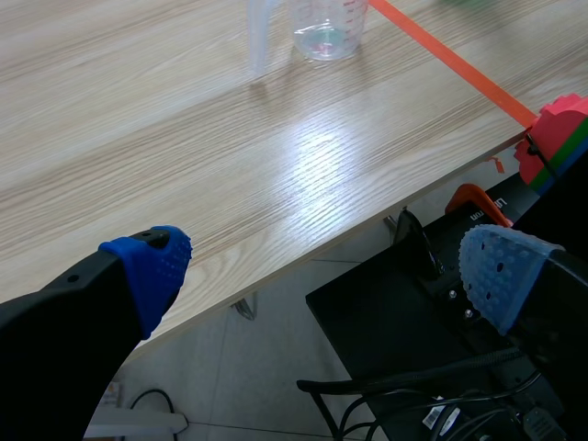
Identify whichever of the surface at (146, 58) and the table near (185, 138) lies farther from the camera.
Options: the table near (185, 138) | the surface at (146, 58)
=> the surface at (146, 58)
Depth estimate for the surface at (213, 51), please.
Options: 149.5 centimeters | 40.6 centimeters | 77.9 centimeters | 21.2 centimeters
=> 40.6 centimeters
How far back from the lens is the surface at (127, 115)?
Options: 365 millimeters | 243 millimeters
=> 365 millimeters
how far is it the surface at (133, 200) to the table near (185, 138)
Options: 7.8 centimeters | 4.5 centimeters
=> 7.8 centimeters
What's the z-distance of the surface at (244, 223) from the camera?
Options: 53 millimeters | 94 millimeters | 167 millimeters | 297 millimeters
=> 297 millimeters
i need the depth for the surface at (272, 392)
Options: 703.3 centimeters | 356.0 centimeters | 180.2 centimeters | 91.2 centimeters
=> 91.2 centimeters
